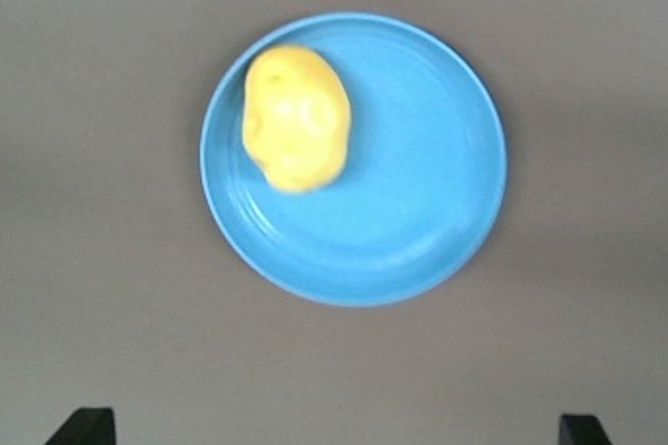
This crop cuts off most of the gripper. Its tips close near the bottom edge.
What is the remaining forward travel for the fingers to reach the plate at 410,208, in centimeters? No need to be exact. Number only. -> 35
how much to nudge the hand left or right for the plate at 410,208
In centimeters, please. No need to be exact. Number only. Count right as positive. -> 3
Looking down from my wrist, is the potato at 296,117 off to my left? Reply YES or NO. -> YES
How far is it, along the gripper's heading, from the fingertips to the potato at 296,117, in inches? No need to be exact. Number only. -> 12
